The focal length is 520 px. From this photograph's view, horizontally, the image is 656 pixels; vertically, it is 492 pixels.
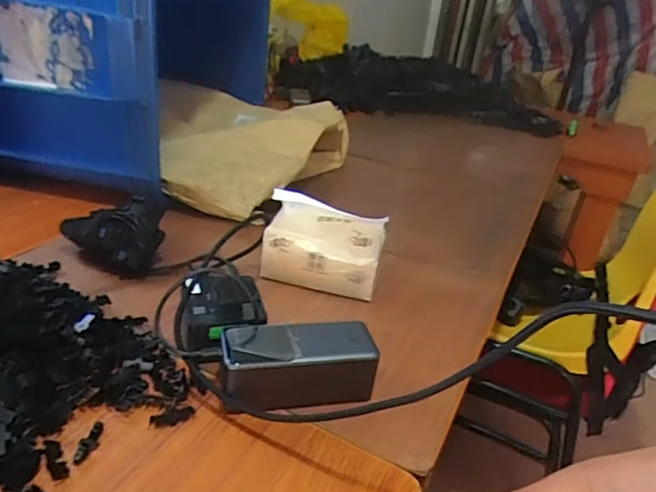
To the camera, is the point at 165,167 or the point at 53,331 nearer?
the point at 53,331

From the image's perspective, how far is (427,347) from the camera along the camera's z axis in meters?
0.546

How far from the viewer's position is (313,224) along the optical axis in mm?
597

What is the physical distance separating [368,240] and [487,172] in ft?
2.186

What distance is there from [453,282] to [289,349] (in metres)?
0.303

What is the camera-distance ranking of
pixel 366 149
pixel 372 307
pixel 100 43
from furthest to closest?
1. pixel 366 149
2. pixel 100 43
3. pixel 372 307

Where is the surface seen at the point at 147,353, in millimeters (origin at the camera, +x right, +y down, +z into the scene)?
(-159, 95, 460)

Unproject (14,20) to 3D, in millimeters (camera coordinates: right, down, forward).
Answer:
(-404, -291, 666)

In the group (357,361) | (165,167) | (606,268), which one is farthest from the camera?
(606,268)

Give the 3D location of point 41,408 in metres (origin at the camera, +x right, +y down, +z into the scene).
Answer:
(-0.217, 0.123, 0.393)

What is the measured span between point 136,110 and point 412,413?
498 millimetres

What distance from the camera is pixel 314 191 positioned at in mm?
1001

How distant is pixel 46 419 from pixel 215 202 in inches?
15.40

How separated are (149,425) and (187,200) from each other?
0.394m

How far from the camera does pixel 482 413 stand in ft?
3.007

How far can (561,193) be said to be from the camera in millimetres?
2222

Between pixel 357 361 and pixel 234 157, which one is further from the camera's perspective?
pixel 234 157

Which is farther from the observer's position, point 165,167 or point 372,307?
point 165,167

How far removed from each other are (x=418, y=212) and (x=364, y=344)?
0.638m

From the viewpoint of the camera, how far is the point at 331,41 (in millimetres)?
2033

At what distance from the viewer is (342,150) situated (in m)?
1.008

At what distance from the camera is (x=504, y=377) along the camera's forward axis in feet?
2.902

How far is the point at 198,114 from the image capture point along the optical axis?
1.061m
